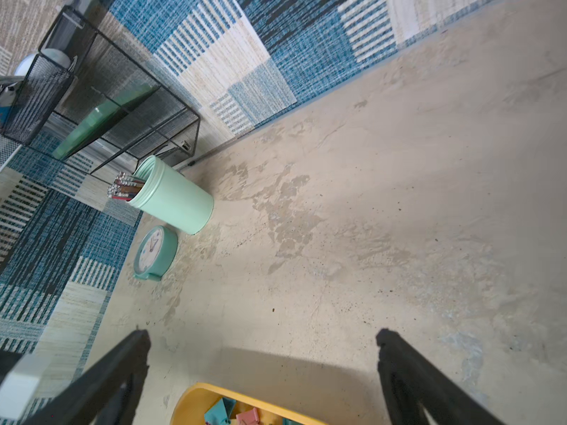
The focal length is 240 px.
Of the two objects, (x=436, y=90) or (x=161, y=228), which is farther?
(x=161, y=228)

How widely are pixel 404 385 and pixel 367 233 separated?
10.13 inches

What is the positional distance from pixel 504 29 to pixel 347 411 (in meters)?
0.491

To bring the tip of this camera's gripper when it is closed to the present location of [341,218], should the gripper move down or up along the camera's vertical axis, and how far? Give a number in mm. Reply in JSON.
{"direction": "up", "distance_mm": 42}

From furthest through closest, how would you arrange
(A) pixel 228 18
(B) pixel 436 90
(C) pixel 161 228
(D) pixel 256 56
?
1. (C) pixel 161 228
2. (D) pixel 256 56
3. (A) pixel 228 18
4. (B) pixel 436 90

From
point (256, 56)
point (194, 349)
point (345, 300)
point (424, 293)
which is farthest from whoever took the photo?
point (256, 56)

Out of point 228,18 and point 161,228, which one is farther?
point 161,228

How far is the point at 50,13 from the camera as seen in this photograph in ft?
1.406

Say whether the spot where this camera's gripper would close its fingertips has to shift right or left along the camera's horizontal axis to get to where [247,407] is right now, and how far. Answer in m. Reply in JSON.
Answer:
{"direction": "left", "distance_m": 0.040}

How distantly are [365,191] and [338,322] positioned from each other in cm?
17.2

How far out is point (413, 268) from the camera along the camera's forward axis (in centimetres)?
28.3

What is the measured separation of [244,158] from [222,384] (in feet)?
1.392

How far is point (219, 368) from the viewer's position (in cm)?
36.2

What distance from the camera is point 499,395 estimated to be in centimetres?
21.2

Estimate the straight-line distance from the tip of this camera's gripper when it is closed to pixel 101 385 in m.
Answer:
0.054

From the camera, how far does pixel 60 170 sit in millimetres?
658

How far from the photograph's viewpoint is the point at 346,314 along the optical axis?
0.299 meters

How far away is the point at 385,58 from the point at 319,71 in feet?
0.410

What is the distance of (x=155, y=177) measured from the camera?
0.447 metres

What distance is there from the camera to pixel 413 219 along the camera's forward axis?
1.004ft

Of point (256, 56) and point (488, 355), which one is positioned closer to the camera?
point (488, 355)

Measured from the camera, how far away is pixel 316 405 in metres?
0.273

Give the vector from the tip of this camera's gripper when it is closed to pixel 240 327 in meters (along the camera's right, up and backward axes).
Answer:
(-0.061, -0.118, -0.277)

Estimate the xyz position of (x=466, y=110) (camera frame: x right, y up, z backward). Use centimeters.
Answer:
(23.3, 12.2, -32.9)

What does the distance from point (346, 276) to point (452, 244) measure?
118 mm

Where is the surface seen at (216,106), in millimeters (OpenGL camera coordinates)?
(-173, 252, -596)

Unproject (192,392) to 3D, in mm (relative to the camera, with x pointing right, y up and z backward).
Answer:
(-116, -213, -295)
